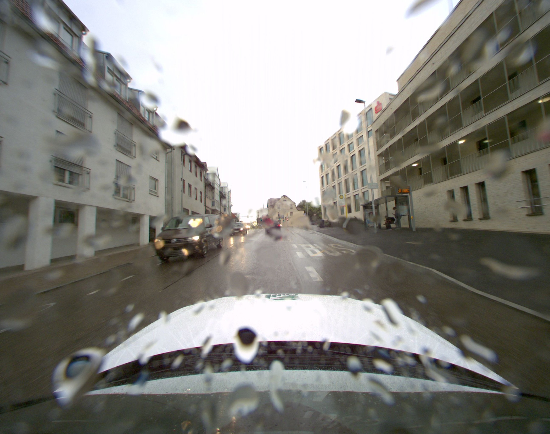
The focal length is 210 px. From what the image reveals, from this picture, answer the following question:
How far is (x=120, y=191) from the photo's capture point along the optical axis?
11.9 m

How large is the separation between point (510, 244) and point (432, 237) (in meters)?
3.04

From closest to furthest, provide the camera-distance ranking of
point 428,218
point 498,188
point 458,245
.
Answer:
point 458,245 < point 498,188 < point 428,218

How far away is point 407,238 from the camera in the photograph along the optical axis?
1117cm

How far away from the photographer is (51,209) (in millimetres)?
8003

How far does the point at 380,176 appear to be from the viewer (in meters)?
23.0

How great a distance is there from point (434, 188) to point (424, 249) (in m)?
10.3

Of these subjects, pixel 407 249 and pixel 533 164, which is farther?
pixel 533 164

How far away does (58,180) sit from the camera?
836cm

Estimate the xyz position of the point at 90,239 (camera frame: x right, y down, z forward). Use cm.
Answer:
(-889, 113, 973)

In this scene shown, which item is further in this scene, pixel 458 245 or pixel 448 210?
pixel 448 210

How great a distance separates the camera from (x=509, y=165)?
34.9ft

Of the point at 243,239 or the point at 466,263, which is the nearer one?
the point at 466,263

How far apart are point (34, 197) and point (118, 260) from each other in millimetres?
3588

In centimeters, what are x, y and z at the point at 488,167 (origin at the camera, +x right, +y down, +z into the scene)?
(1186, -269, 1162)

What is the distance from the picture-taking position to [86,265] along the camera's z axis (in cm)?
798

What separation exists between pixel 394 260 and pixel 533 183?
32.6ft

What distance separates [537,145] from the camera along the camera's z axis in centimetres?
1078

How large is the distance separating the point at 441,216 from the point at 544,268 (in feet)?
37.6

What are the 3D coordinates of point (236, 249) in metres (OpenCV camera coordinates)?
(-2.12, 1.66, 10.26)

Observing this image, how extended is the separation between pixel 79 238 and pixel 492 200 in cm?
2254

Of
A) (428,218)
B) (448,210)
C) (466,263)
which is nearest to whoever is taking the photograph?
(466,263)

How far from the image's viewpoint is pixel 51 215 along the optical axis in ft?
26.2
